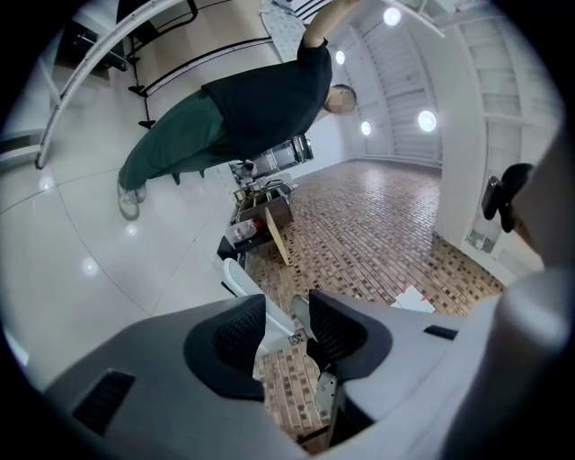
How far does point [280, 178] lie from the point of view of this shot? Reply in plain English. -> The distance between the lens and point [280, 178] is 532.3 centimeters.
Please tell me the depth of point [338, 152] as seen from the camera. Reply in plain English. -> From the viewpoint of this photo, point [338, 152] is 552.5 centimeters away.
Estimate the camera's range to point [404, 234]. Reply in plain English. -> Along the camera's viewing axis, point [404, 234] is 136.0 centimeters out.
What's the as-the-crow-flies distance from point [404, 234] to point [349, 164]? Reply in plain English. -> Straight-line distance, point [404, 234] to point [349, 164]: 492.6 centimeters.
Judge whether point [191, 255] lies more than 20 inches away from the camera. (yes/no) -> Yes.
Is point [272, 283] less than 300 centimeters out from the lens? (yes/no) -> Yes.
